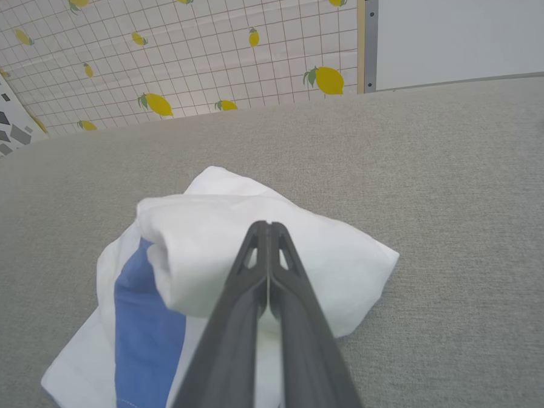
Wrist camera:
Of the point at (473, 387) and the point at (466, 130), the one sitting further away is the point at (466, 130).
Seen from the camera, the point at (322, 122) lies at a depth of 38.7 centimeters.
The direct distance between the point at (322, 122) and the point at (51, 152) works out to 45.7 centimeters.
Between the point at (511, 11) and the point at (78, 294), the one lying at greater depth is the point at (511, 11).
